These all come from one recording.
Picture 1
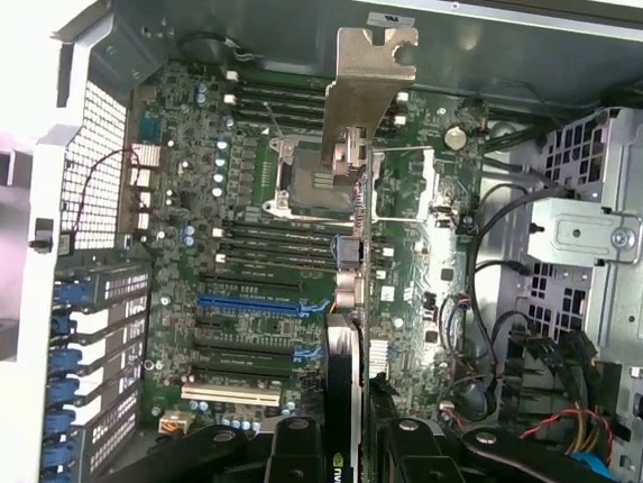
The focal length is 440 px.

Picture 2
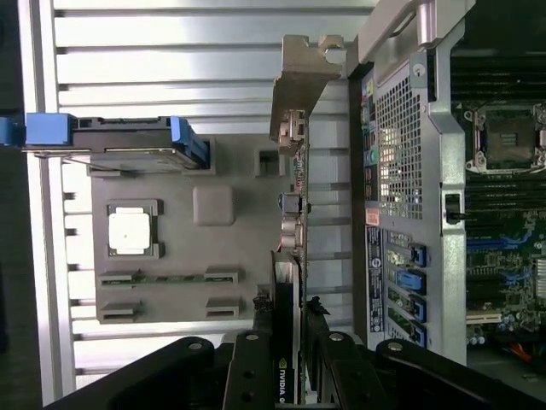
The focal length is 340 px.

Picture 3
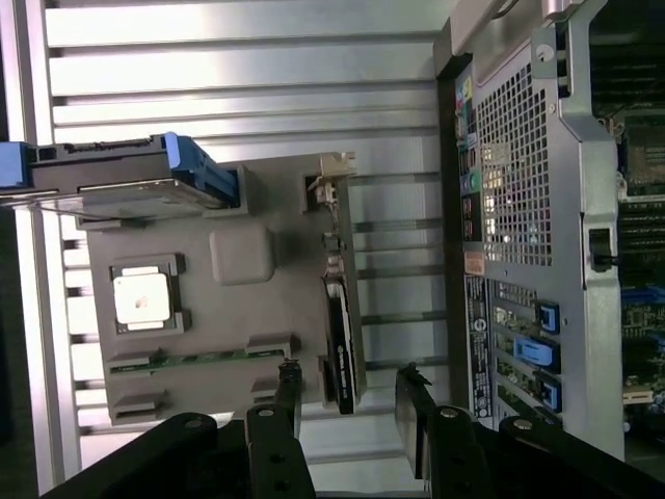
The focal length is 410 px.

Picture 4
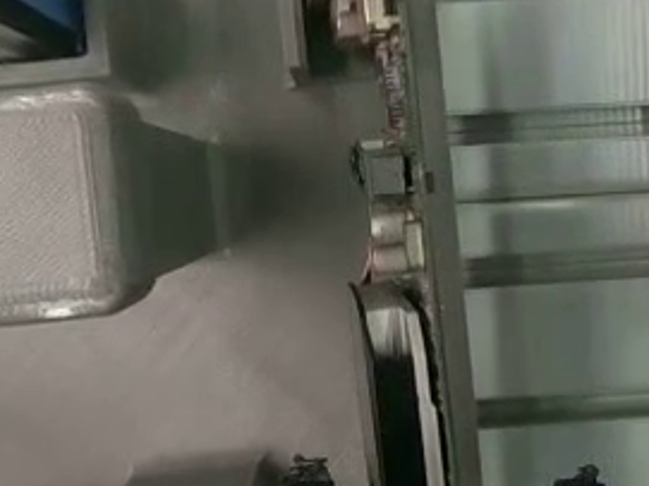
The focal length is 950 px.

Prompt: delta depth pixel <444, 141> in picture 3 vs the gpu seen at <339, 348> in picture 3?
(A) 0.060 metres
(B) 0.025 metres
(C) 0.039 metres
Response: A

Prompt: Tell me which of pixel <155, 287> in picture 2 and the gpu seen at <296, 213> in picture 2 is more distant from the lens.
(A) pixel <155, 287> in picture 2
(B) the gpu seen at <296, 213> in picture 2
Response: A

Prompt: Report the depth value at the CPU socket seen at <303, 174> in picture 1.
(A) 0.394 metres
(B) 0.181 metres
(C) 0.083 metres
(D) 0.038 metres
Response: A

